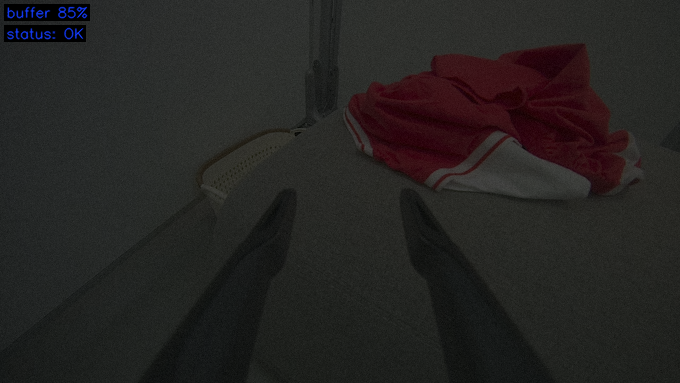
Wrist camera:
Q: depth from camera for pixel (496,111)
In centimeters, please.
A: roughly 25.0 cm
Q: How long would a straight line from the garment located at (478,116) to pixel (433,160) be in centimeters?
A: roughly 5.8 cm
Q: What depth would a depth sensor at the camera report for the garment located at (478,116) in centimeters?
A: roughly 23.4 cm
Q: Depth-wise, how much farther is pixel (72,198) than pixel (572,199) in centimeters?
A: roughly 13.2 cm
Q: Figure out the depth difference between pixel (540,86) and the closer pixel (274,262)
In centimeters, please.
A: roughly 19.1 cm
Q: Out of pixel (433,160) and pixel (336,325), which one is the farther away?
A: pixel (433,160)
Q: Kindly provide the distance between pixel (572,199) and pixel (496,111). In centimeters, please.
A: roughly 11.2 cm
